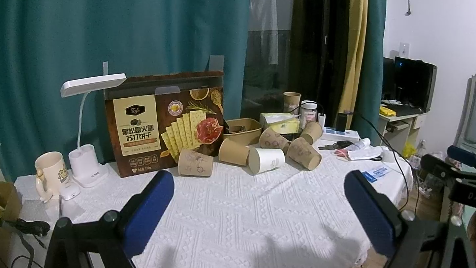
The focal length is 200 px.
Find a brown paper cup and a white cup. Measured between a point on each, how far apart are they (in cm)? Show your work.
Brown paper cup: pixel (301, 152), depth ≈ 57.4 cm
White cup: pixel (263, 159), depth ≈ 52.4 cm
Gap across the image ≈ 11.4 cm
Depth gap = 57.4 − 52.4 = 5.0 cm
Distance = √(gap across the image² + depth gap²) = √(11.4² + 5.0²) = 12.4 cm
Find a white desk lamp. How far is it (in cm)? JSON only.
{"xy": [87, 161], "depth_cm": 39.5}
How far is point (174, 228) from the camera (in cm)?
33.0
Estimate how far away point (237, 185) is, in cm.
49.5
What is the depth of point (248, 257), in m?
0.290
